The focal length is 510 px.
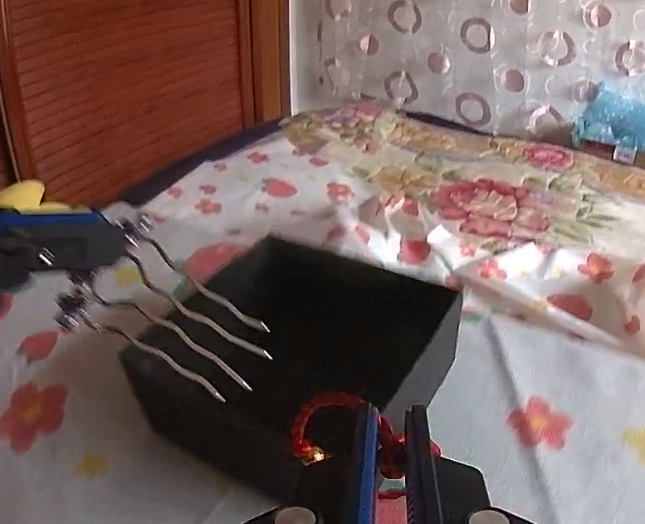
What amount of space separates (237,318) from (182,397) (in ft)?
0.308

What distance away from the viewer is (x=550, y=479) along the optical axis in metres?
0.216

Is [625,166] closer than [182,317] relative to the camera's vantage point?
No

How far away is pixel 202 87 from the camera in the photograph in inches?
48.45

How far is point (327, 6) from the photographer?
2112 millimetres

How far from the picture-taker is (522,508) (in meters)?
0.205

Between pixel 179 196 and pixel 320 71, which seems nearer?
pixel 179 196

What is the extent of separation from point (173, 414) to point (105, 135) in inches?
37.42

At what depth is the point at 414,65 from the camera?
205.1 cm

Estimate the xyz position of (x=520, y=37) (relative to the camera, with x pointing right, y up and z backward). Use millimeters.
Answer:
(742, 894, -1760)

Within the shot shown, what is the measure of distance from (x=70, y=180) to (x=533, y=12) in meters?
1.693

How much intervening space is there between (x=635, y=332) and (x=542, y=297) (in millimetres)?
166

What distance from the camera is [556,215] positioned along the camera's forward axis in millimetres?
1014

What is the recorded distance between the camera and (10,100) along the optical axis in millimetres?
785

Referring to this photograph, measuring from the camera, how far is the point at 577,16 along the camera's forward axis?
5.266 ft

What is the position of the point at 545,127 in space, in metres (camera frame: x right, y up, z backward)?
(0.889, 0.561, -1.888)

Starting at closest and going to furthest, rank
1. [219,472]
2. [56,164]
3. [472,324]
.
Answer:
[219,472], [472,324], [56,164]

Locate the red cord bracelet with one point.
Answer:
[323, 429]
